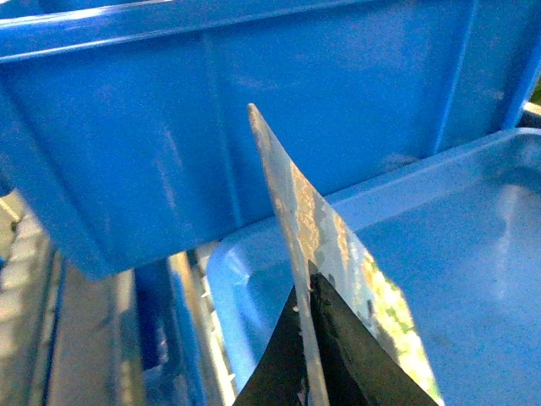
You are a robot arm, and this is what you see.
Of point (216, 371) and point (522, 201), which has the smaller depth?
Point (216, 371).
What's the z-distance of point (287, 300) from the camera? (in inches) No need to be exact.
3 inches.
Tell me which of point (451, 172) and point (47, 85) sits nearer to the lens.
Point (47, 85).
